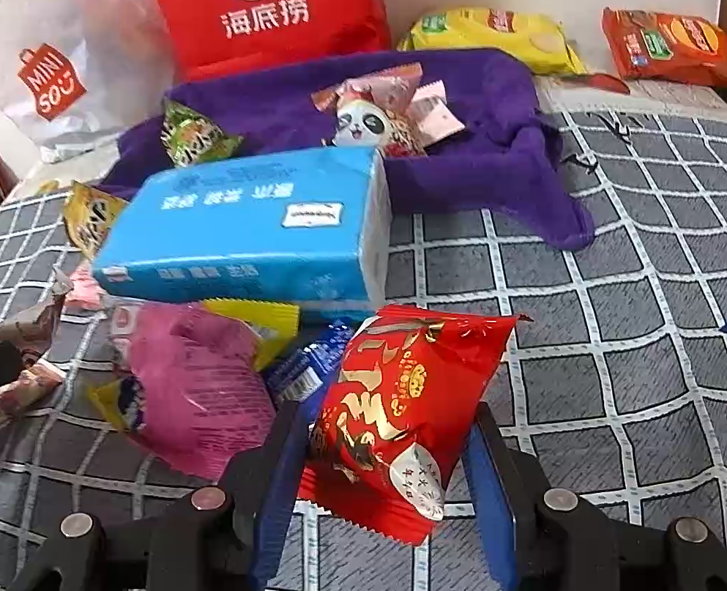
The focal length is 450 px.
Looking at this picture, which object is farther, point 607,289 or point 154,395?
point 607,289

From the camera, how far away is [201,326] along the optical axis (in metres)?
0.179

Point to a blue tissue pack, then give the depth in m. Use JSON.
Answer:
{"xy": [259, 230], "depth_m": 0.202}

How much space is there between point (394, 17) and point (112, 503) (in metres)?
0.548

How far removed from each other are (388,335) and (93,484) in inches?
6.86

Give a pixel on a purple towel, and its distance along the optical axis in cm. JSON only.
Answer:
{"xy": [479, 131], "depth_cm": 31.2}

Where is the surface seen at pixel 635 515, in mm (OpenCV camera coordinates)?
(105, 86, 137)

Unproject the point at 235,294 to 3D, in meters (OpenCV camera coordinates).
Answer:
(-0.062, 0.000, 0.214)

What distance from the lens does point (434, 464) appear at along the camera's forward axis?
0.098 meters

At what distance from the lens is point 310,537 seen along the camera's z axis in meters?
0.157

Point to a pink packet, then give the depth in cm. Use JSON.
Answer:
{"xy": [200, 387], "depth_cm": 16.8}

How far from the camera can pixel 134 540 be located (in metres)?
0.067

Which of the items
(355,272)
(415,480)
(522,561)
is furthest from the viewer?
(355,272)

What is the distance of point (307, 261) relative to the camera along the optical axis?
0.628 ft

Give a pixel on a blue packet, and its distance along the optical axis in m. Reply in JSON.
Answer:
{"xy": [307, 369], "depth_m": 0.201}

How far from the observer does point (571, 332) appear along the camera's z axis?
0.202 metres

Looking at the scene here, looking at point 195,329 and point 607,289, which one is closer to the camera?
point 195,329

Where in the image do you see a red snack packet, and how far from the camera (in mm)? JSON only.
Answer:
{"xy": [405, 413], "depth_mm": 101}

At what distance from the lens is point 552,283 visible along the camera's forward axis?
0.735 ft

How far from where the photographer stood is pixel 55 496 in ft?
0.591

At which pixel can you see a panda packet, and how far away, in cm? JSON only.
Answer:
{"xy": [376, 116], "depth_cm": 27.6}

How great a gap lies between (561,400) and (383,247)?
0.121 m

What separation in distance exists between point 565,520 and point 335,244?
5.75 inches
